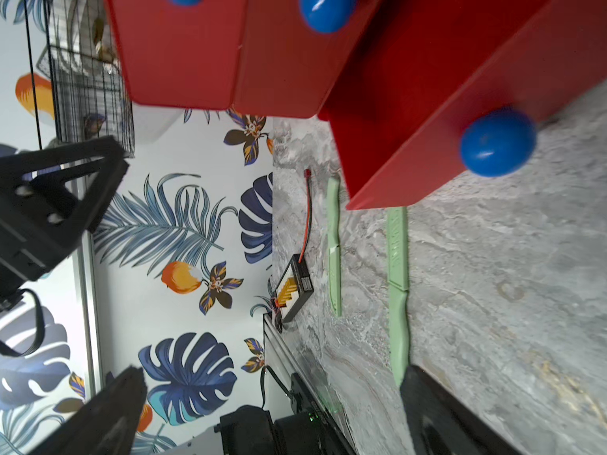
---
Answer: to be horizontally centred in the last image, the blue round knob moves left.
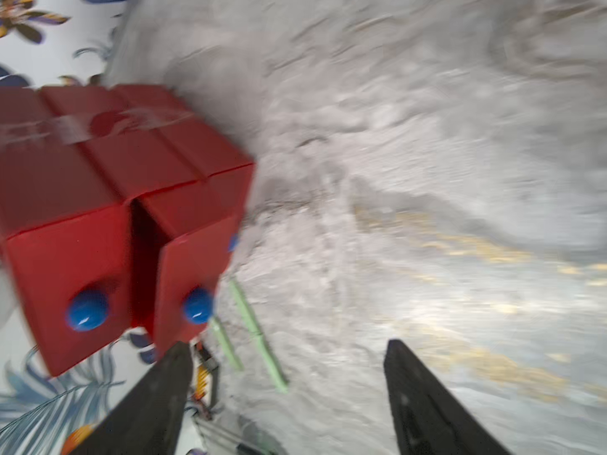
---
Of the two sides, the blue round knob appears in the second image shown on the left.
